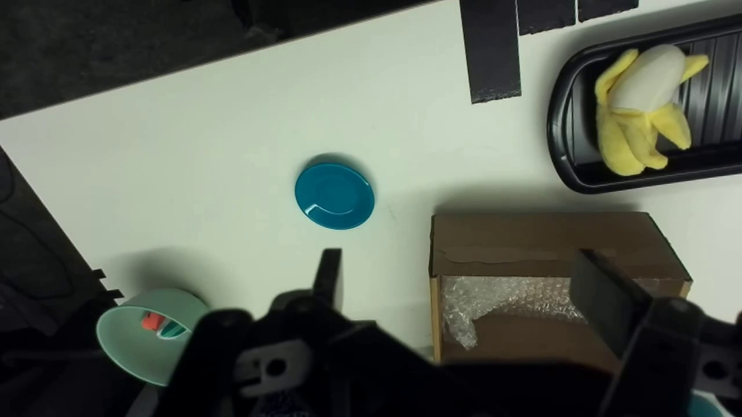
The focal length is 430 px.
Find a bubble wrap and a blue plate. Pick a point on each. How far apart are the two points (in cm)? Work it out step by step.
Bubble wrap: pixel (490, 296), depth ≈ 49.7 cm
Blue plate: pixel (335, 193), depth ≈ 52.2 cm
Difference across the image ≈ 21.9 cm
Depth difference = 52.2 - 49.7 = 2.5 cm
Total distance = sqrt(difference across the image^2 + depth difference^2) = sqrt(21.9^2 + 2.5^2) = 22.0 cm
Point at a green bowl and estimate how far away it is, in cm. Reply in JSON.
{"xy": [128, 344], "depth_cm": 64.1}
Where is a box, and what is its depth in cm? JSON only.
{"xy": [539, 235], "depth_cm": 45.5}
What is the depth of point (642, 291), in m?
0.127
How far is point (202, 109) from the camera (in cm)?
48.9
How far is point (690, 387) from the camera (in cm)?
8.0
